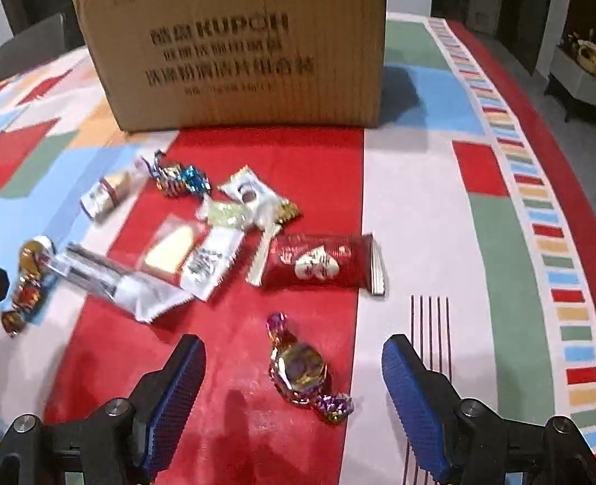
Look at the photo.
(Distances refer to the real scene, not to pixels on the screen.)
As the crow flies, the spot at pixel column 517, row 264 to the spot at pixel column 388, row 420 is 0.119 meters.
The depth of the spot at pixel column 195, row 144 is 0.265 meters.
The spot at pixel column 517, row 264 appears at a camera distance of 0.172 meters.
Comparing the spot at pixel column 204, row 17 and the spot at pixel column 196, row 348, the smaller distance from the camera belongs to the spot at pixel column 196, row 348.
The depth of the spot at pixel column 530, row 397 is 0.126 meters.
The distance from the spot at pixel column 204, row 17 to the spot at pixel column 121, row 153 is 0.144 meters.
